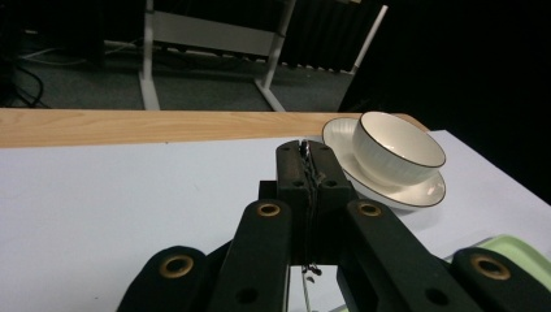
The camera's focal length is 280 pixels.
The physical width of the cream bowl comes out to 10.4 centimetres.
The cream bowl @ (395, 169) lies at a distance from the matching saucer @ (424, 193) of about 7.6 centimetres.
